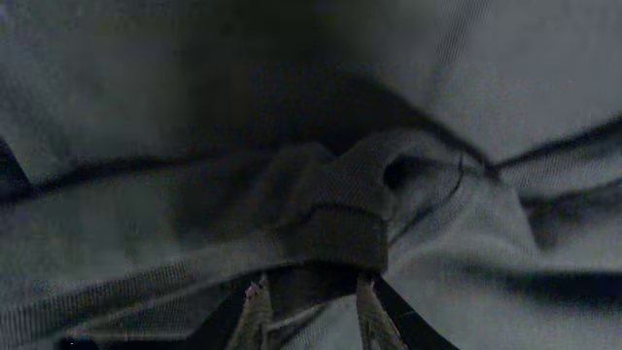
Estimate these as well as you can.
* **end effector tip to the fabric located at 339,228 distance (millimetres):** 21
